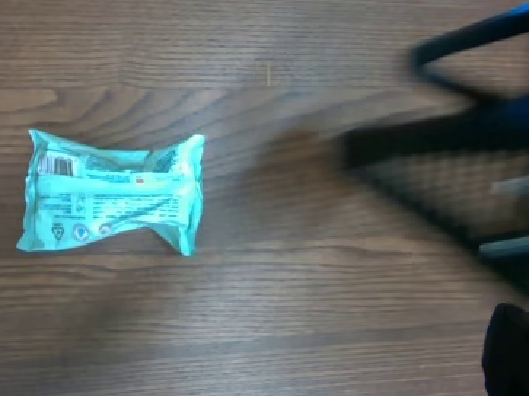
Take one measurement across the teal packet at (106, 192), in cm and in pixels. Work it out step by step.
Physical size ≈ 12.3 cm
Edges: (25, 190), (202, 196)
Apparent size = √((202 − 25)² + (196 − 190)²) = 177 px
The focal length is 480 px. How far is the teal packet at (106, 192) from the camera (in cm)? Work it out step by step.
Depth = focal length × physical size ÷ apparent size = 480 × 12.3 ÷ 177 = 33.4 cm
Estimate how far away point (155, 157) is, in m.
0.344
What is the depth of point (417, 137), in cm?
14.7
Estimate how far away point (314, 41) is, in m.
0.385
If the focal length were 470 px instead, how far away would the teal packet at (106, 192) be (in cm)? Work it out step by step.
Depth = focal length × physical size ÷ apparent size = 470 × 12.3 ÷ 177 = 32.7 cm
